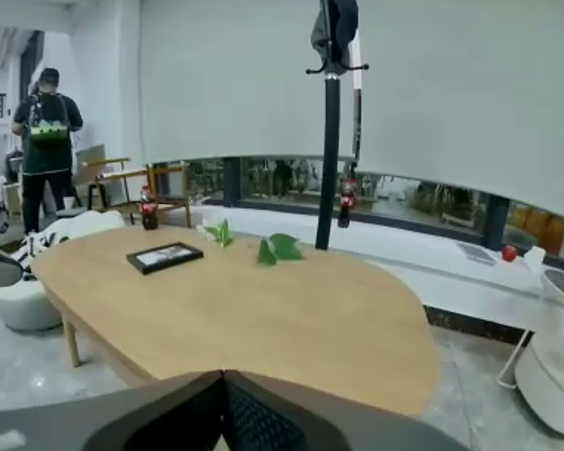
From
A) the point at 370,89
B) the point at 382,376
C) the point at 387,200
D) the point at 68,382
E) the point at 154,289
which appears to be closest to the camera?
the point at 382,376

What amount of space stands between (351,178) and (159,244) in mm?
1046

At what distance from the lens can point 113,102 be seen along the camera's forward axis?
1416 millimetres

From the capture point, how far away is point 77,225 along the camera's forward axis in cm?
99.7

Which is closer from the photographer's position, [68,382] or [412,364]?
[412,364]

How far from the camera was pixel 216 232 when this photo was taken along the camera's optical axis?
0.589m

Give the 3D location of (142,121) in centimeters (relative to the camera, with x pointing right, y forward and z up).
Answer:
(-111.0, 159.2, 92.0)

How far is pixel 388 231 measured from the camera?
3.801 ft

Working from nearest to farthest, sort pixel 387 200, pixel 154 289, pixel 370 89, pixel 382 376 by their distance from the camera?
pixel 382 376, pixel 154 289, pixel 370 89, pixel 387 200

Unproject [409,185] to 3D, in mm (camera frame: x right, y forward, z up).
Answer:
(698, 1211, 228)

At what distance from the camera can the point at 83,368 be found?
473 millimetres

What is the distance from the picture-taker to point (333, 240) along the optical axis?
110.6 cm

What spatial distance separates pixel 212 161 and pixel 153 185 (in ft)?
2.267

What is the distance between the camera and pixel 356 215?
1.320 m

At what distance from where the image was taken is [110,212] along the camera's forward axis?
1.072 m

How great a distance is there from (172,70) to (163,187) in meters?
1.010

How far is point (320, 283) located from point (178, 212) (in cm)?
118.1

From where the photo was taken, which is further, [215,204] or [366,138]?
[215,204]

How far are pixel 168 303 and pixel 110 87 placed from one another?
6.849 ft

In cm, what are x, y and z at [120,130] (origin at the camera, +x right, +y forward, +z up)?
(-123.6, 146.0, 81.9)

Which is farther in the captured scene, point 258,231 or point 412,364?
point 258,231

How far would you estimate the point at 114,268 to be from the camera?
375 mm

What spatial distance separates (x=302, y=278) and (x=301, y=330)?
0.152m
